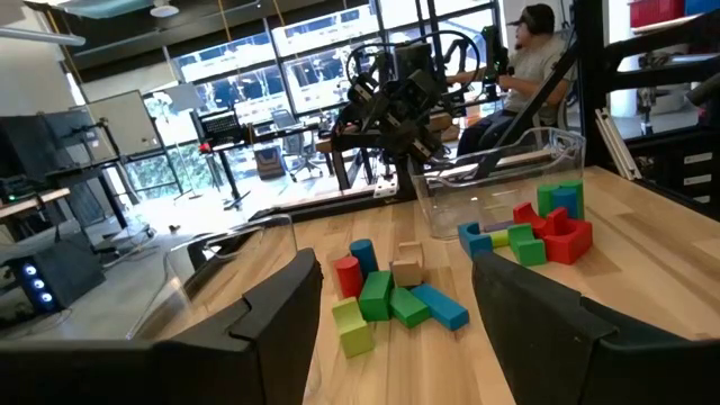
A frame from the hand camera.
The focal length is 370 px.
Question: Where does the red cylinder seen at x=345, y=264 sit, left or right, with respect to the gripper?
[1] right
[2] left
Answer: 2

Question: Still short of the red cylinder seen at x=345, y=264 after the jaws advance 14 centimeters straight ahead?
[1] No
[2] Yes
Answer: 2

